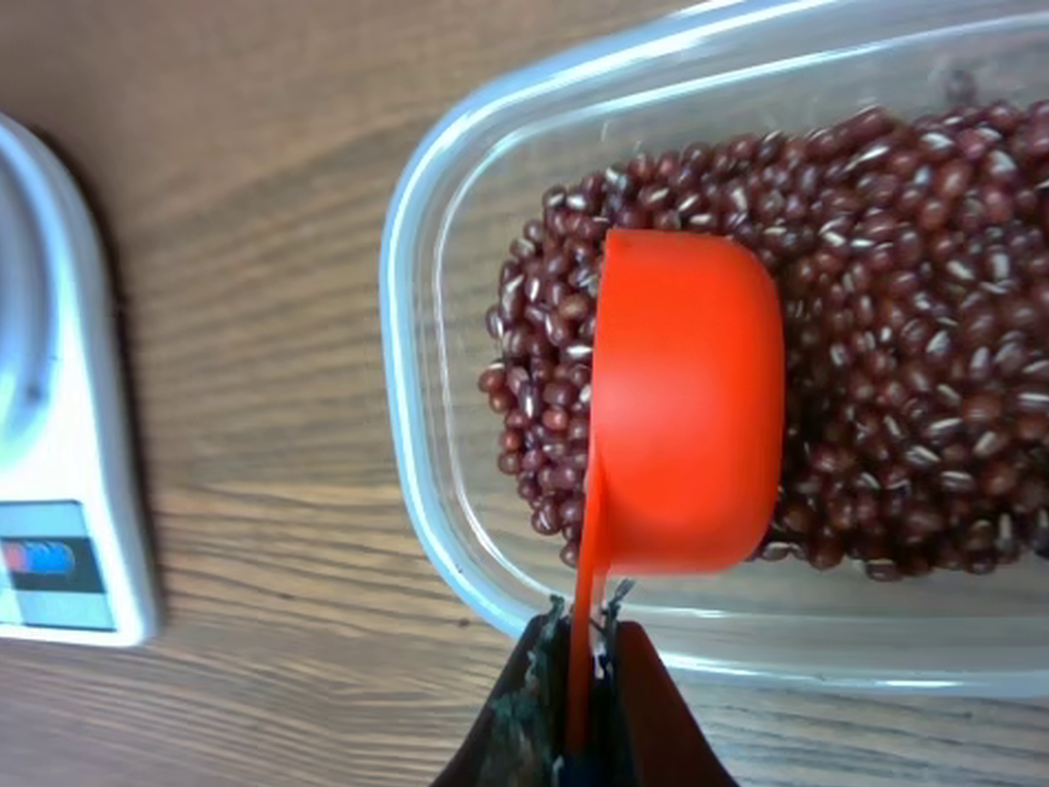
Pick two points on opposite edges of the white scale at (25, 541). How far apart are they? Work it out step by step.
Physical size ≈ 20.6 cm
Opposite edges: (30, 135), (30, 638)
Size in pixels = 638 − 135 = 503 px
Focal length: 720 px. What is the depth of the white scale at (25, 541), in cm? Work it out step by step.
Distance = focal length × physical size / size in pixels = 720 × 20.6 / 503 = 29.5 cm
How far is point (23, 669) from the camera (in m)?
0.328
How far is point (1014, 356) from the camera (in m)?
0.135
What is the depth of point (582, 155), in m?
0.208
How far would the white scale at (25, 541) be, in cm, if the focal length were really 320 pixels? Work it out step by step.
Distance = focal length × physical size / size in pixels = 320 × 20.6 / 503 = 13.1 cm
